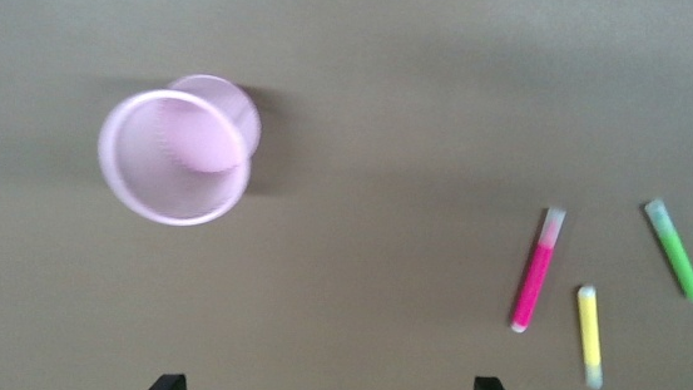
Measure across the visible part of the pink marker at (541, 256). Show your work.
Physical size ~ 13.2 cm
Endpoints: (516, 332), (558, 208)
Size in pixels = sqrt((558 - 516)**2 + (332 - 208)**2) = 131 px
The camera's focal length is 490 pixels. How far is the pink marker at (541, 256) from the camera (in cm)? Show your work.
Distance from the camera = focal length * physical size / size in pixels = 490 * 13.2 / 131 = 49.4 cm
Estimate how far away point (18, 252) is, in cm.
42.4
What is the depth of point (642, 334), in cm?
50.6
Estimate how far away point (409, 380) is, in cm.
50.9
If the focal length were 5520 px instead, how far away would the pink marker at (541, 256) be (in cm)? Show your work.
Distance from the camera = focal length * physical size / size in pixels = 5520 * 13.2 / 131 = 556.2 cm
